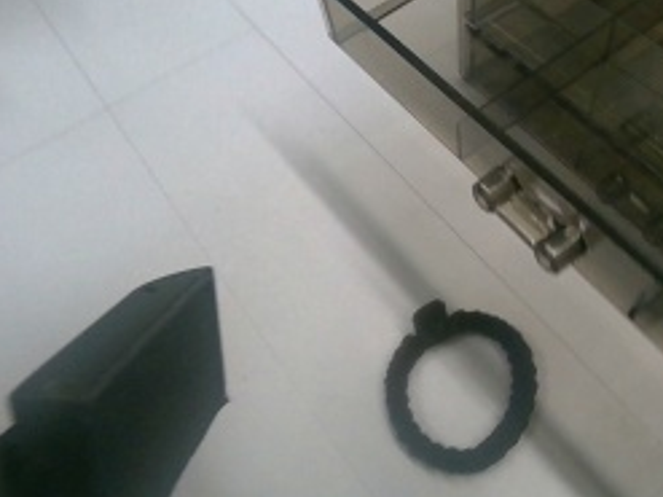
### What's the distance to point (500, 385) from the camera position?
~21.2 cm

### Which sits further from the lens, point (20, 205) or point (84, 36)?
point (84, 36)

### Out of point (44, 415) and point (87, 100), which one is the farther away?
point (87, 100)

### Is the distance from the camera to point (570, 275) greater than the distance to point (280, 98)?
nope

